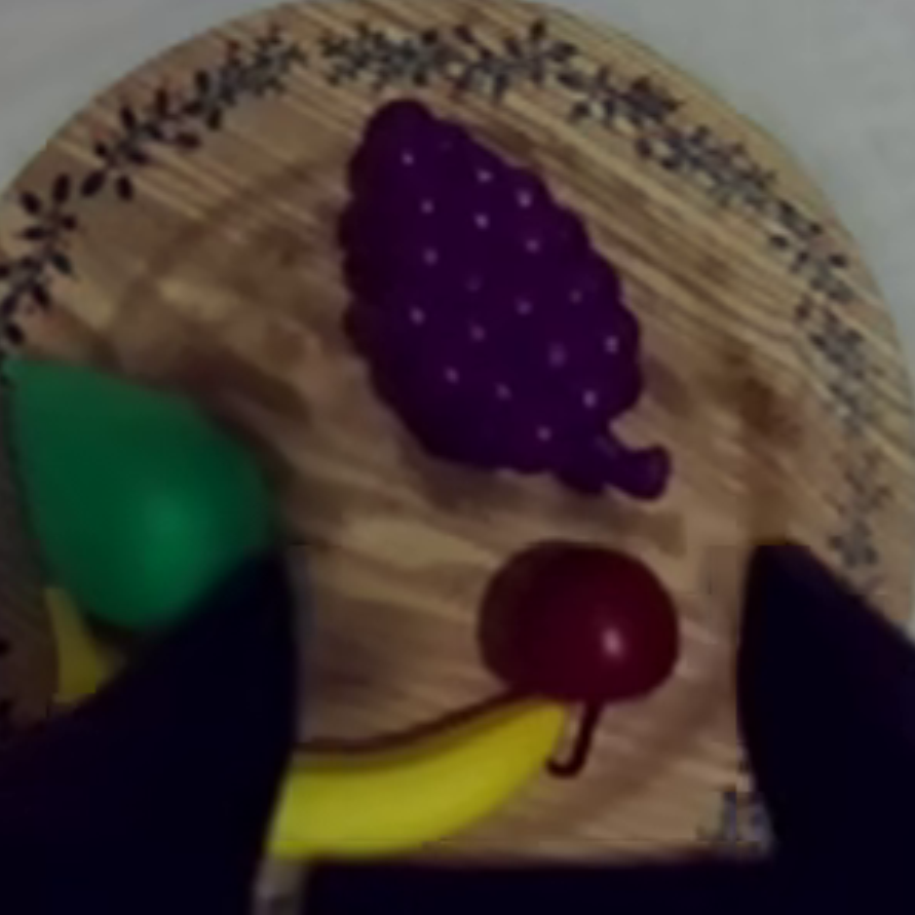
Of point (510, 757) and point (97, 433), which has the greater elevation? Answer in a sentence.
Point (97, 433) is higher.

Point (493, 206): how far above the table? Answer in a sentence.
It's 4.4 centimetres up.

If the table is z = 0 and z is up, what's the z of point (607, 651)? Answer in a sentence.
It's 4.2 centimetres up.

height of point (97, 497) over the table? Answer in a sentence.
It's 5.4 centimetres up.

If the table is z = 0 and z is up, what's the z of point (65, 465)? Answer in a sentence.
It's 4.8 centimetres up.

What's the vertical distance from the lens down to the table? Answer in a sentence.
It's 36.8 centimetres up.

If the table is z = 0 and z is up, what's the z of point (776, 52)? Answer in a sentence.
Its height is 0.0 centimetres.

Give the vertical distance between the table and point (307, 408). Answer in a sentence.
Its height is 0.0 centimetres.

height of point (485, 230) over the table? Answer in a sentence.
It's 4.6 centimetres up.

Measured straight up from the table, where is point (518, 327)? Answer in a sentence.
It's 5.1 centimetres up.

